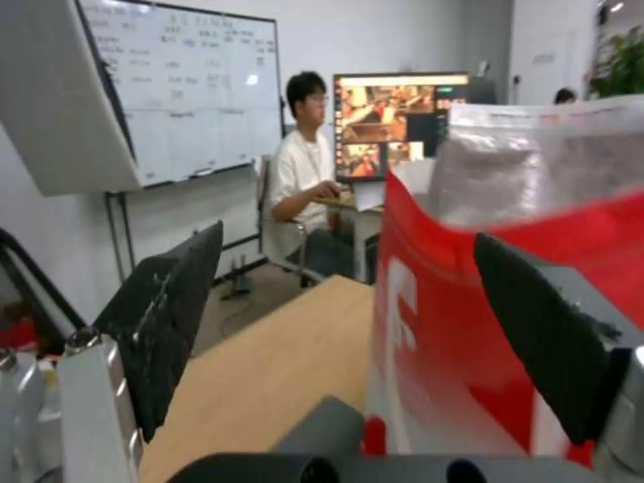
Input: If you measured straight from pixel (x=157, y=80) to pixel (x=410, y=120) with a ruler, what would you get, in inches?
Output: 77.2 in
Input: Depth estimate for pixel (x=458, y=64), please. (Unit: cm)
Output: 555.1 cm
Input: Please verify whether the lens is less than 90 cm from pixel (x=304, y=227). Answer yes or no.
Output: no
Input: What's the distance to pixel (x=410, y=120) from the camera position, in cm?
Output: 147.3 cm
